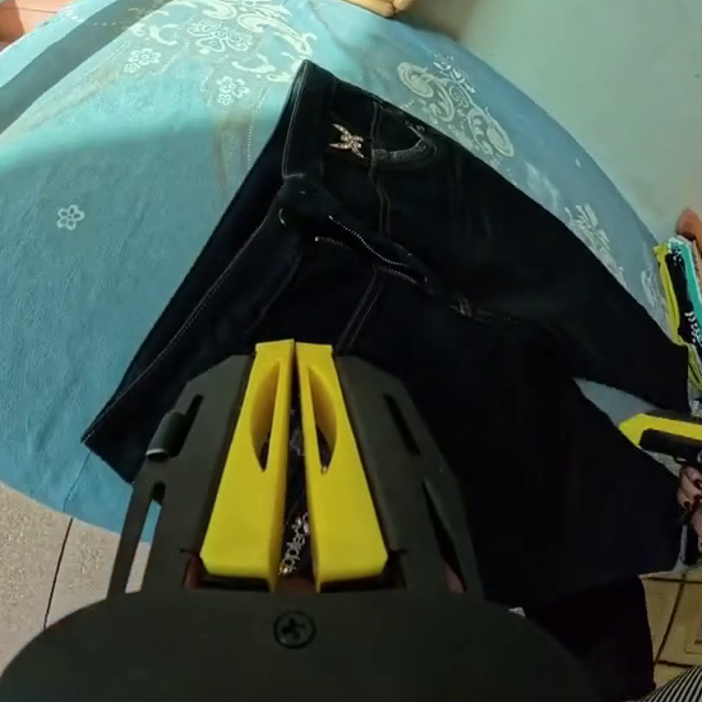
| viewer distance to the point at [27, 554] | 54.1 centimeters |
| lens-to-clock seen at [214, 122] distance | can't see any clock |
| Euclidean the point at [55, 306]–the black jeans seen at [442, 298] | 34.9 centimeters |
